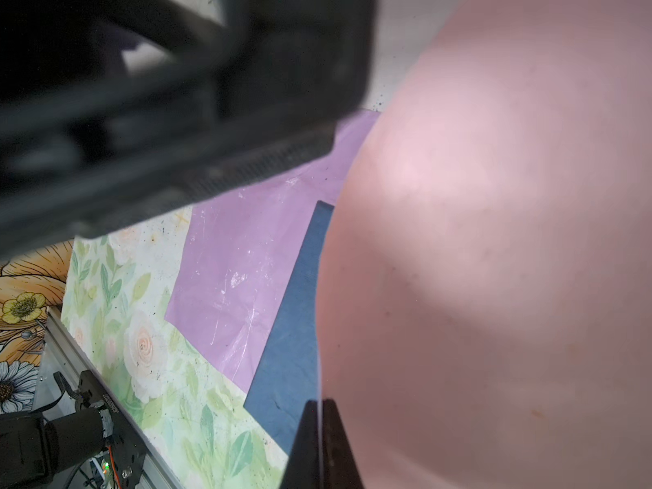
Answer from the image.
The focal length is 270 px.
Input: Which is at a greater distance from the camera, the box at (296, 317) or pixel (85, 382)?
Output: Pixel (85, 382).
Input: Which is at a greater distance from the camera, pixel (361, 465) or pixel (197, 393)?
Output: Pixel (197, 393).
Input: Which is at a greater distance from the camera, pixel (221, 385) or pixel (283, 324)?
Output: Pixel (221, 385).
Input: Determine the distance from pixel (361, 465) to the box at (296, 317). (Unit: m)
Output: ~0.074 meters.
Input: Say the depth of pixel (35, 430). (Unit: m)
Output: ~0.308 meters.
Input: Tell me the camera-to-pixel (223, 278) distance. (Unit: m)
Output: ~0.295 meters.
